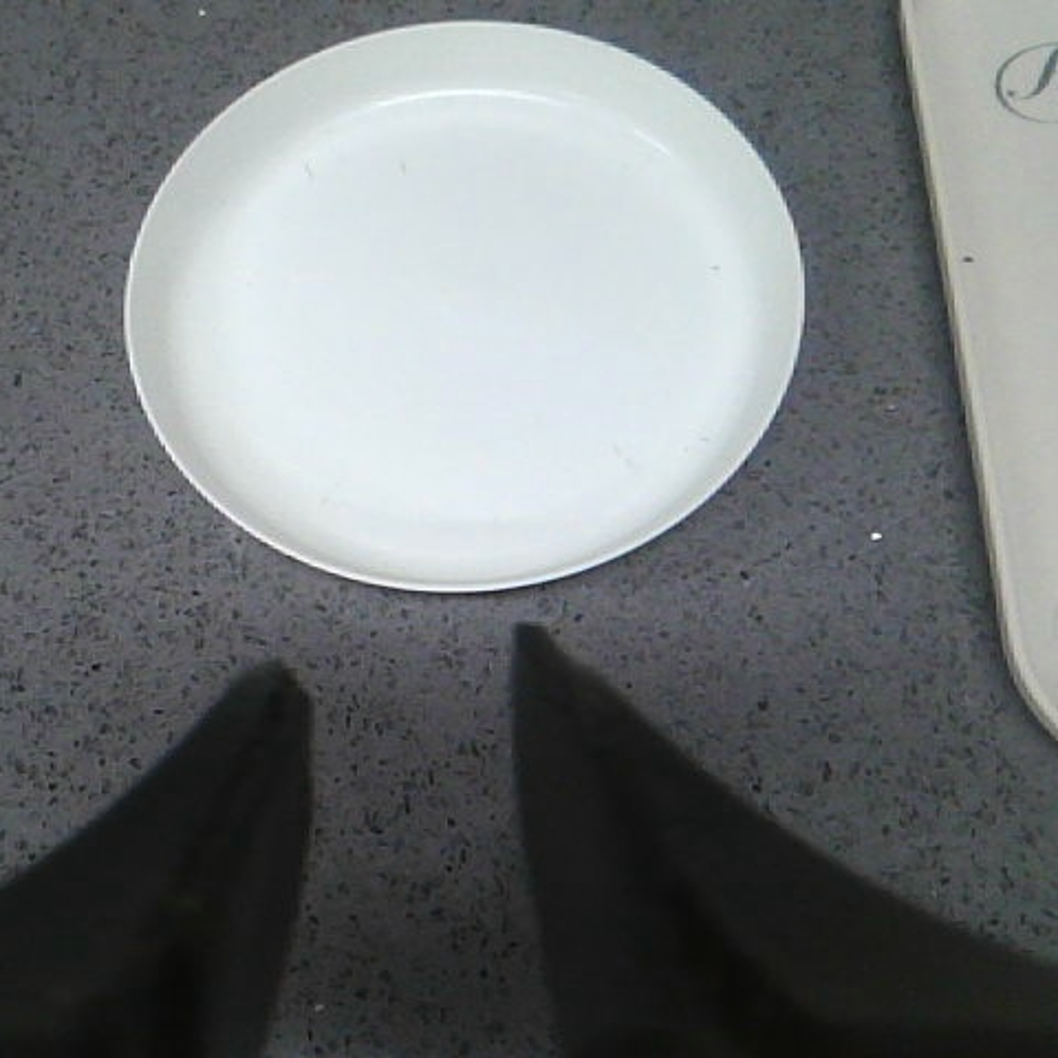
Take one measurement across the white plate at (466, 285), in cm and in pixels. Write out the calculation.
Actual size: about 18.4 cm
Edge pixels: (126, 306), (801, 306)
Size in the image = 801 - 126 = 675 px
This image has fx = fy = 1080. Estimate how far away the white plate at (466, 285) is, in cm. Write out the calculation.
Depth = focal length * actual size / size in the image = 1080 * 18.4 / 675 = 29.4 cm
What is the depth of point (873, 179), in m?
0.33
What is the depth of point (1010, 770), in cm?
25.3
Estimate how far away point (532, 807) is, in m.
0.11
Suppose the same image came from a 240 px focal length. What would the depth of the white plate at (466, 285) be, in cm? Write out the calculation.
Depth = focal length * actual size / size in the image = 240 * 18.4 / 675 = 6.5 cm
